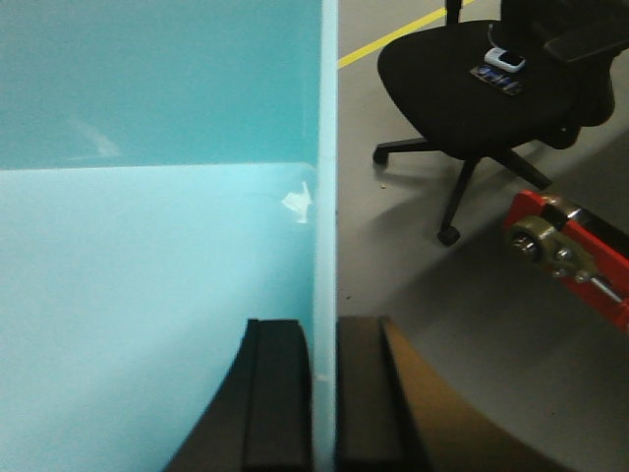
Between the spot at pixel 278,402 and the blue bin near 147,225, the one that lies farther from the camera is the blue bin near 147,225.
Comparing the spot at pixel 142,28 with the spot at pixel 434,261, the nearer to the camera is the spot at pixel 142,28.
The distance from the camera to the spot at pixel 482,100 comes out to 140.2 centimetres.
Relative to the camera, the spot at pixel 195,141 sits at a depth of 26.1 centimetres.
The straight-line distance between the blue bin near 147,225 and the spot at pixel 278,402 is 17.0 centimetres.
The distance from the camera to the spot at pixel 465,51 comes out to 153.0 centimetres.
